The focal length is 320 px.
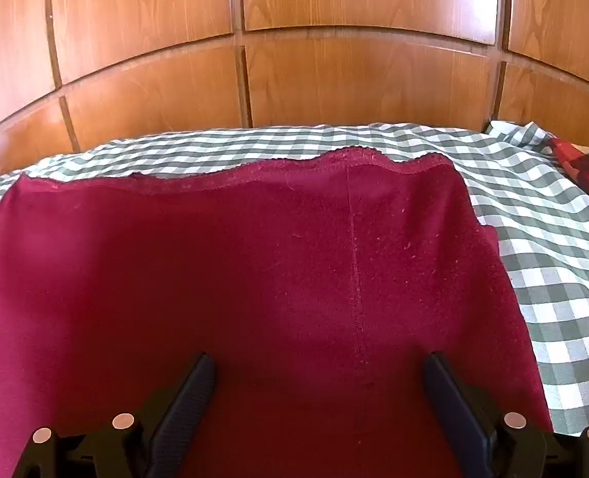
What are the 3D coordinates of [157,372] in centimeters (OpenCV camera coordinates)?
(-5.5, 5.0, 10.8)

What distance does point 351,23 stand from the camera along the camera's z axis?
0.373 meters

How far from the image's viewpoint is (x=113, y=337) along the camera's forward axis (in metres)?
0.121

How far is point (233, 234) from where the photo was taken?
0.511 ft

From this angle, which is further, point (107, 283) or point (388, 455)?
point (107, 283)

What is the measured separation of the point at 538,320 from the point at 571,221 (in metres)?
0.155

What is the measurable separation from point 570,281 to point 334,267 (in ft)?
0.519

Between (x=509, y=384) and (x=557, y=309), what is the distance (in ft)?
0.293

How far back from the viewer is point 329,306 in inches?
4.86

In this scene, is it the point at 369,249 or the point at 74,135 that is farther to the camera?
the point at 74,135

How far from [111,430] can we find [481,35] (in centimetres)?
54.7

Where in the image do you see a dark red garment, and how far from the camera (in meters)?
(269, 294), 0.131 meters

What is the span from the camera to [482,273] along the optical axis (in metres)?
0.120

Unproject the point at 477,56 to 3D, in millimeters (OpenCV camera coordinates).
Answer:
(258, -283, 356)

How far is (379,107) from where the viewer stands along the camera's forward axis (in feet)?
1.414

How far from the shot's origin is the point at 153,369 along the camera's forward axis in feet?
0.359

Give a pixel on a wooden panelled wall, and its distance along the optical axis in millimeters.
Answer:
[347,37], 388 millimeters

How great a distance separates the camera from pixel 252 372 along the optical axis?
0.348ft

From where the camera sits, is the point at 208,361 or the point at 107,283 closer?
the point at 208,361
